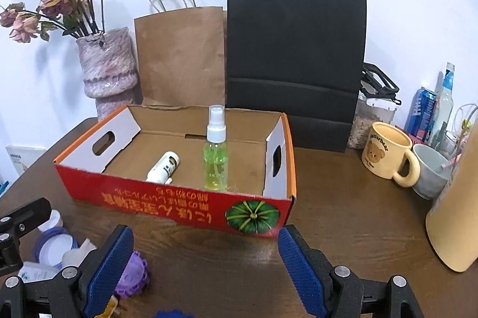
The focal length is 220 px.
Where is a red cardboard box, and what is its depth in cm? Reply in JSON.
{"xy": [173, 200], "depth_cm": 24.4}
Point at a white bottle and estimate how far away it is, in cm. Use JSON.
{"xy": [164, 169], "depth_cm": 32.5}
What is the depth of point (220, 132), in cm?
25.1
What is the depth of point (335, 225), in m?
0.254
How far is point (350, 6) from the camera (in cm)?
24.1
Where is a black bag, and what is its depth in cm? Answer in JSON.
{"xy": [295, 73], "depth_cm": 34.3}
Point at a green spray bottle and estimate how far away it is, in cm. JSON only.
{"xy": [216, 153], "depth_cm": 26.5}
